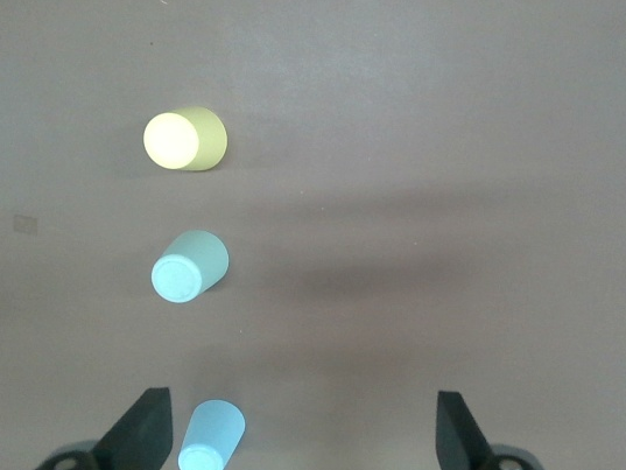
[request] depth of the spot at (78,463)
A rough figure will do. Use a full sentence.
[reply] The spot at (78,463) lies at roughly 111mm from the camera.
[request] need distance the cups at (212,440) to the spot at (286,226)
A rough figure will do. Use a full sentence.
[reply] Measured in 3D, the distance from the cups at (212,440) to the spot at (286,226) is 276mm.
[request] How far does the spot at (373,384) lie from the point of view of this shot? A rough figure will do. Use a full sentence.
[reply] The scene depth at the spot at (373,384) is 610mm.
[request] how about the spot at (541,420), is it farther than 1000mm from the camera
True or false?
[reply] false
